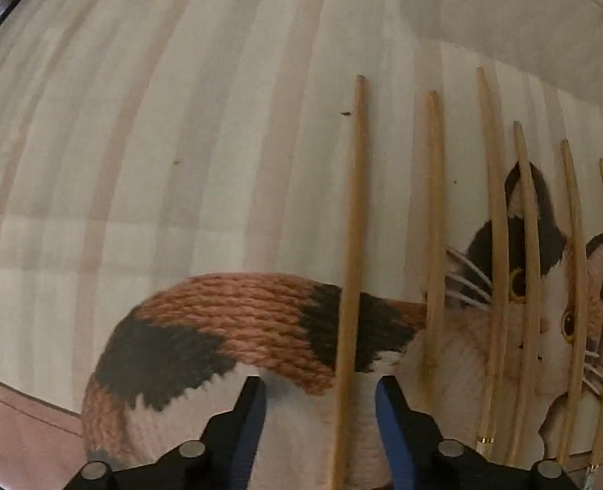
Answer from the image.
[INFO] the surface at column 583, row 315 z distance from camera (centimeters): 12.2
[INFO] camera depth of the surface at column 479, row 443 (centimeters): 11.2
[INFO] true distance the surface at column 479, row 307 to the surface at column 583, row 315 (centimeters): 6.7
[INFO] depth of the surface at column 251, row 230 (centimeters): 12.9
